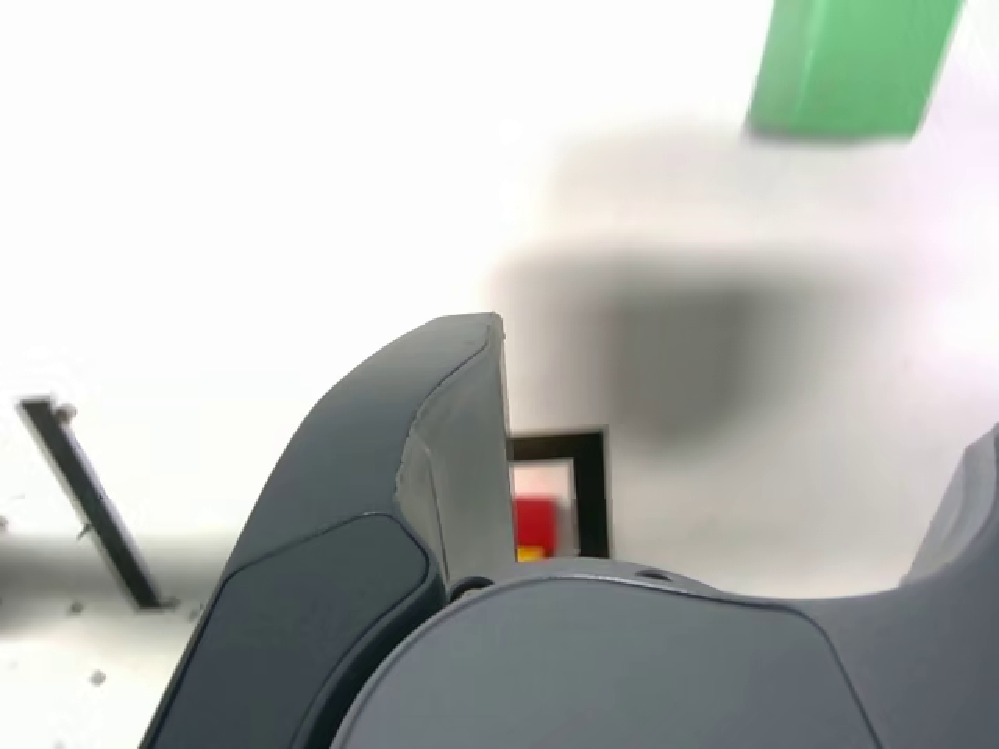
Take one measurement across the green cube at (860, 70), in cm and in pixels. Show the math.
Actual size: about 5.2 cm
Endpoints: (759, 70), (940, 70)
Size in the image = 940 - 759 = 181 px
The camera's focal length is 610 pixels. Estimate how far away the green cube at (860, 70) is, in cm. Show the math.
Distance = focal length * actual size / size in the image = 610 * 5.2 / 181 = 17.5 cm
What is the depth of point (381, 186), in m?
0.238
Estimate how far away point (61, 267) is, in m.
0.265
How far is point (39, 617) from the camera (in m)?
0.377
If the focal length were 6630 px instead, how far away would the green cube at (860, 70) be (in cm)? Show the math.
Distance = focal length * actual size / size in the image = 6630 * 5.2 / 181 = 190.5 cm
